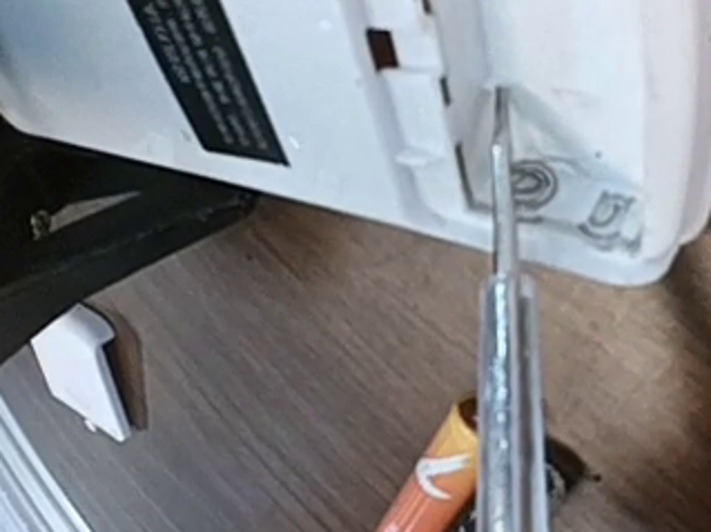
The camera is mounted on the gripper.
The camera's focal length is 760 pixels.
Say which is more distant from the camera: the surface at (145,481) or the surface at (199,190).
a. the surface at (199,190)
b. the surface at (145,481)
b. the surface at (145,481)
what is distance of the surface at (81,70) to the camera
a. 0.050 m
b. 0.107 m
b. 0.107 m
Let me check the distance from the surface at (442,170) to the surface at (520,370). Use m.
0.024 m
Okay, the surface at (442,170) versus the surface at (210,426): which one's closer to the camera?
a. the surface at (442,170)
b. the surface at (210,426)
a. the surface at (442,170)
